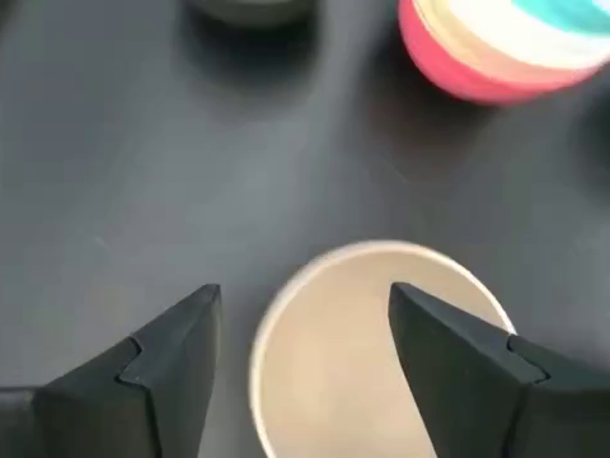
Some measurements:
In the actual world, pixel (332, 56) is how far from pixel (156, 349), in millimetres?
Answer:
321 mm
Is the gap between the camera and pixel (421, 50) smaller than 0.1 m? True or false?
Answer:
false
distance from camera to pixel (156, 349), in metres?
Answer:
0.07 m
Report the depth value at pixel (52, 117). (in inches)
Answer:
12 in
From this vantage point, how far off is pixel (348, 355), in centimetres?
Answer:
27 cm
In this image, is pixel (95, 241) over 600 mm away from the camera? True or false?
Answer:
false
